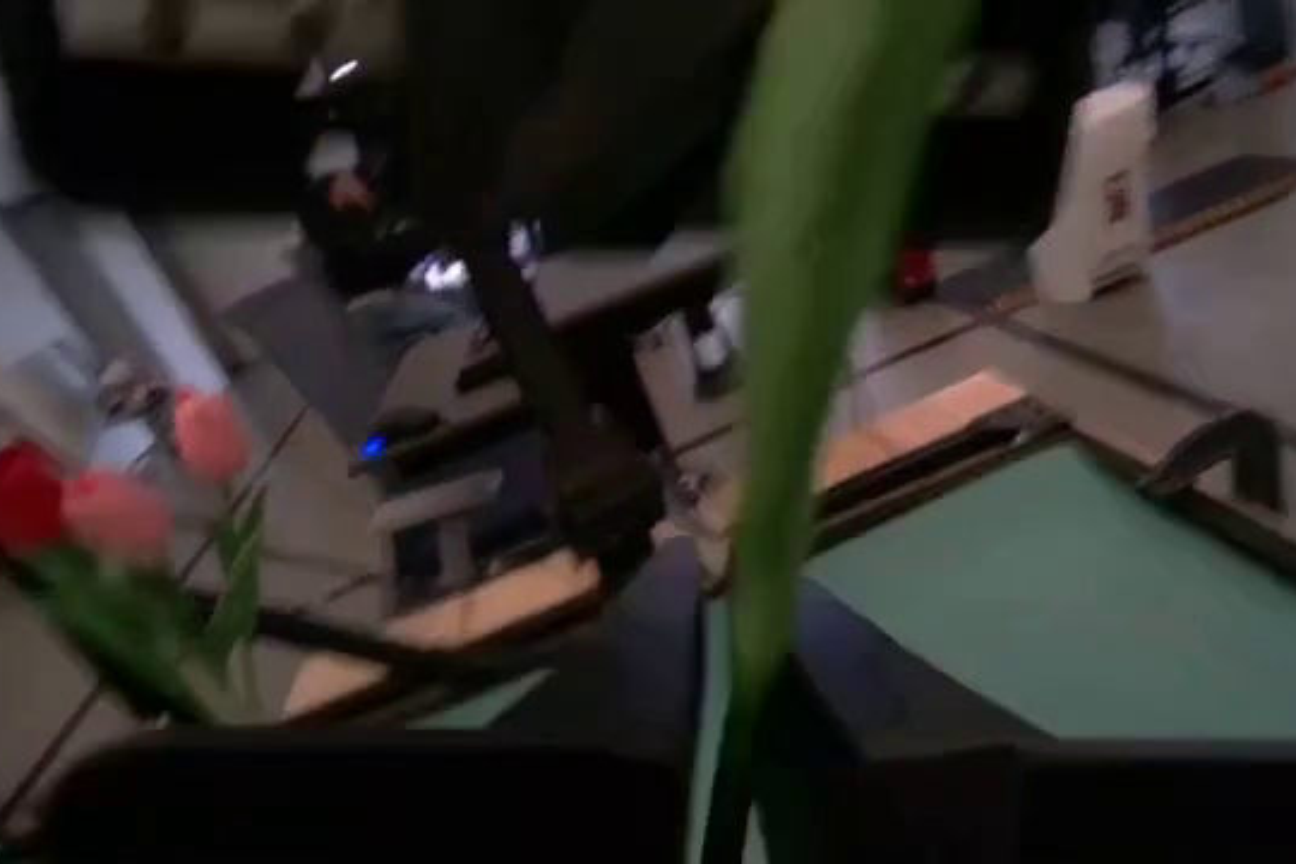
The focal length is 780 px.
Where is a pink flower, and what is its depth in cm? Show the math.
Pixel: (116, 512)
Edge pixels: (105, 556), (127, 475)
Size in pixels = √((127 − 105)² + (556 − 475)²) = 84 px
Physical size ≈ 3.9 cm
Depth = focal length × physical size / size in pixels = 780 × 3.9 / 84 = 36.2 cm
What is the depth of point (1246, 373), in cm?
206.1
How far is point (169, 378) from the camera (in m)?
5.237
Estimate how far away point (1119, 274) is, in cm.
273.8
